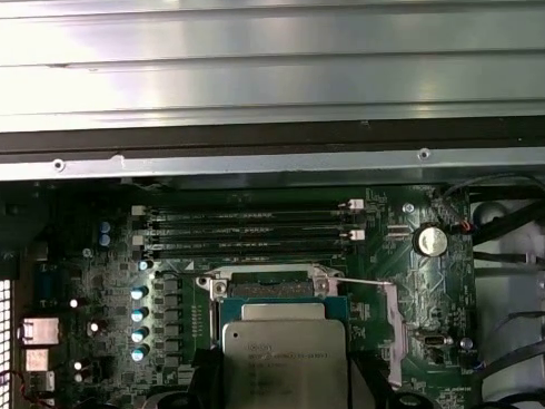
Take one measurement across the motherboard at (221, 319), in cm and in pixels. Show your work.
Physical size ≈ 30.0 cm
Opposite edges: (26, 320), (475, 318)
Size in the image = √((475 - 26)² + (320 - 318)²) = 449 px
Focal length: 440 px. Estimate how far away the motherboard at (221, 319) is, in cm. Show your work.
Distance = focal length · physical size / size in the image = 440 · 30.0 / 449 = 29.4 cm
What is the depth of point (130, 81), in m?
0.35
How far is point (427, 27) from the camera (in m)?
0.34
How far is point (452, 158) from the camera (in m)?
0.16
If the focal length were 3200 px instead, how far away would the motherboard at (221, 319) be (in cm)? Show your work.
Distance = focal length · physical size / size in the image = 3200 · 30.0 / 449 = 213.8 cm
